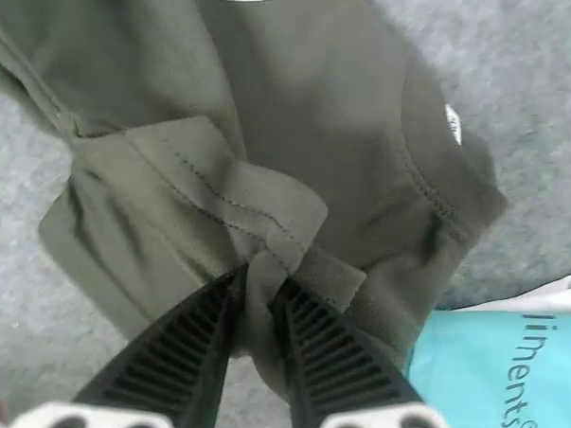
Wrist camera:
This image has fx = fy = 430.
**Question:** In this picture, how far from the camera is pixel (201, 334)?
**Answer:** 10.1 cm from the camera.

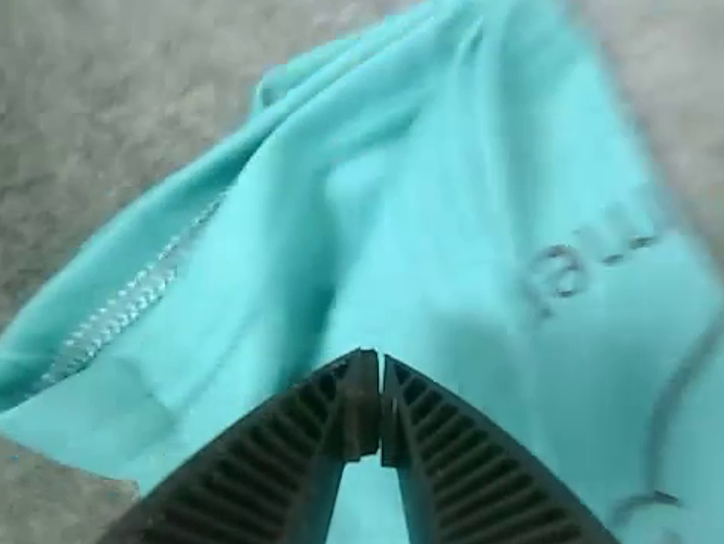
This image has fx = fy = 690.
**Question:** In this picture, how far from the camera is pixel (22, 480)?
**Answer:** 18.8 cm from the camera.

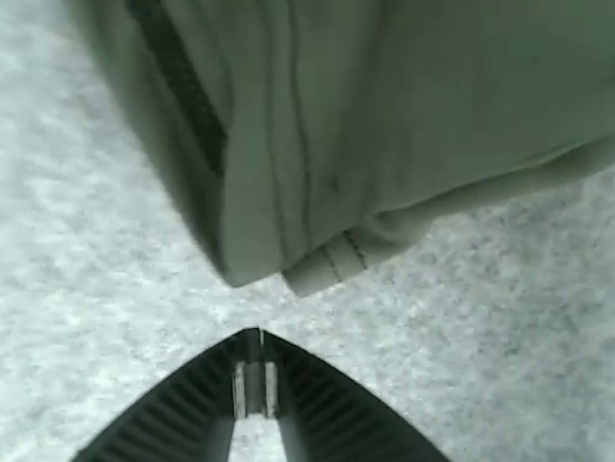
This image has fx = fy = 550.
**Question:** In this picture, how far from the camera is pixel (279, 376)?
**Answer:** 11.6 cm from the camera.

